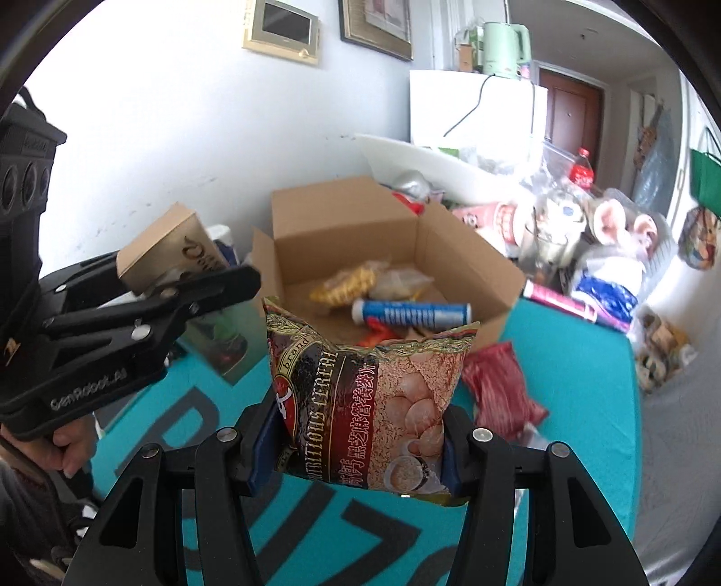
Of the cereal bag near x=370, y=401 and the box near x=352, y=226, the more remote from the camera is the box.
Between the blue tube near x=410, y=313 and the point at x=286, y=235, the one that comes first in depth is the blue tube near x=410, y=313.
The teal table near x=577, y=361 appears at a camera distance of 291 mm.
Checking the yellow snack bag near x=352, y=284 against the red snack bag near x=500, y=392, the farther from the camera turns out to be the yellow snack bag.
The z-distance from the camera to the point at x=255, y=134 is 473 mm.
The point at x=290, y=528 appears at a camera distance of 183 mm.
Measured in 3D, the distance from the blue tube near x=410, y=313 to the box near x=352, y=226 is 170 mm.
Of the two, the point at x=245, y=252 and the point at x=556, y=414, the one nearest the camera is the point at x=556, y=414.
